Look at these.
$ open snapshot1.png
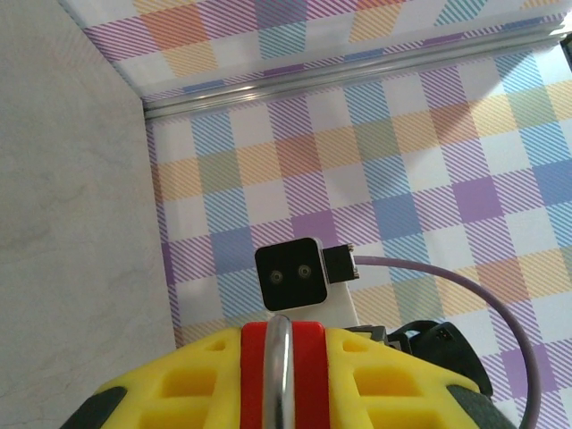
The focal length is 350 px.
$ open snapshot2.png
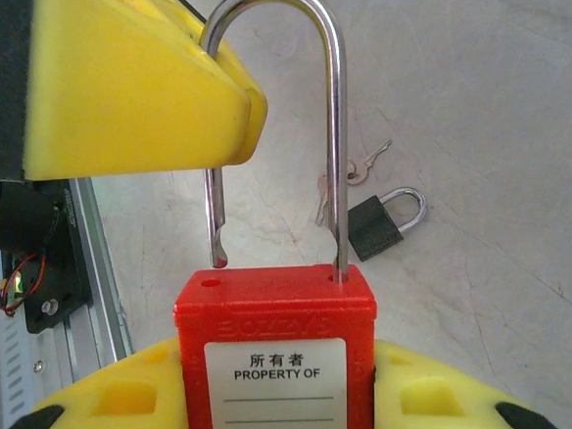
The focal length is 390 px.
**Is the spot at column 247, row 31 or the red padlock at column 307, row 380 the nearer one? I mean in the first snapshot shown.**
The red padlock at column 307, row 380.

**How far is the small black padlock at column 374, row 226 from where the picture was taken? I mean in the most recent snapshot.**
About 23.0 centimetres.

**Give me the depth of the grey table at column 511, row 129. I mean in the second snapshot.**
About 22.8 centimetres.

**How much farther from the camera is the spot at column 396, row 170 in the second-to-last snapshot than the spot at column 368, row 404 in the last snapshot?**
68.8 centimetres.

